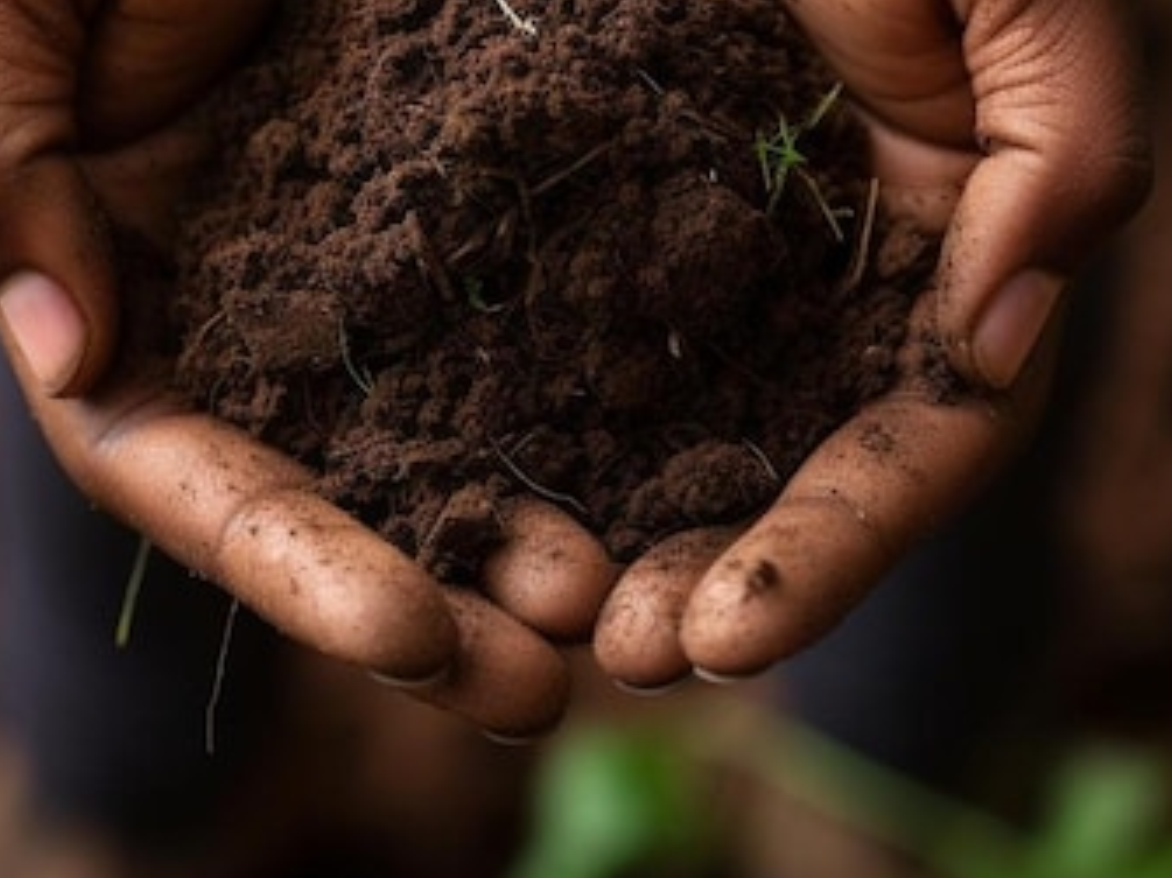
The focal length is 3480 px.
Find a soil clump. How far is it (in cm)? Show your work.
Location: (540, 229)
Edges: (197, 194), (925, 278)
Size in the image = √((925 − 197)² + (278 − 194)²) = 733 px
Physical size ≈ 11.5 cm
Distance from the camera = focal length × physical size ÷ size in the image = 3480 × 11.5 ÷ 733 = 54.6 cm
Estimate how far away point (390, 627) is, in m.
0.492
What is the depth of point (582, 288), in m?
0.541
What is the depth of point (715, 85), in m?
0.553
